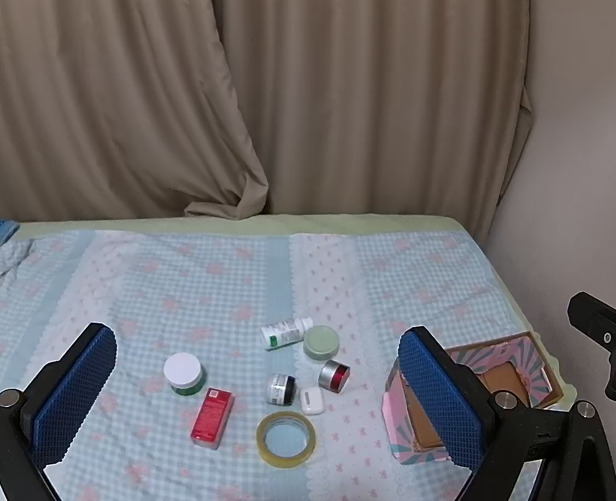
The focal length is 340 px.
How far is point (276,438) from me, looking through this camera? 516 mm
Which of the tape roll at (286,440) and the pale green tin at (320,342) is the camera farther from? the pale green tin
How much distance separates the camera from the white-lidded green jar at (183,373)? 564 mm
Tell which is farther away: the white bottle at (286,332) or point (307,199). point (307,199)
